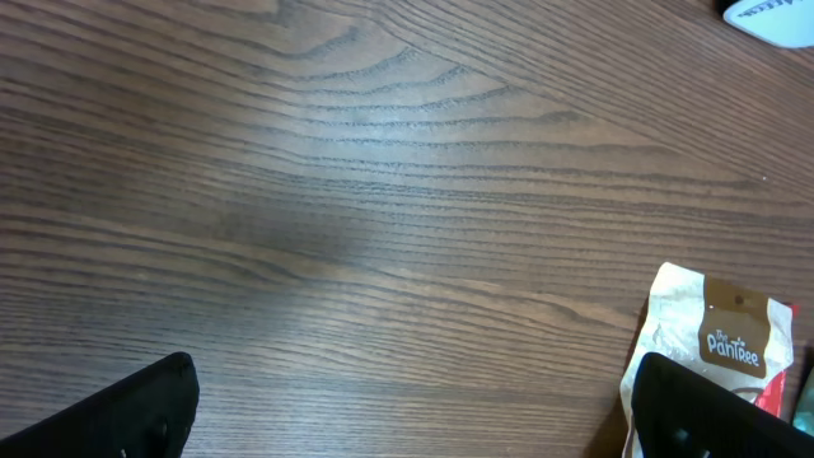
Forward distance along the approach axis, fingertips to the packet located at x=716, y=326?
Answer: Approx. 18.2cm.
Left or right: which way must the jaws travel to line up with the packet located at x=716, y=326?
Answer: Right, I think.
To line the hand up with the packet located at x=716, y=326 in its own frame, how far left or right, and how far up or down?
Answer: The gripper should go 24.0cm to the right and 13.5cm down.
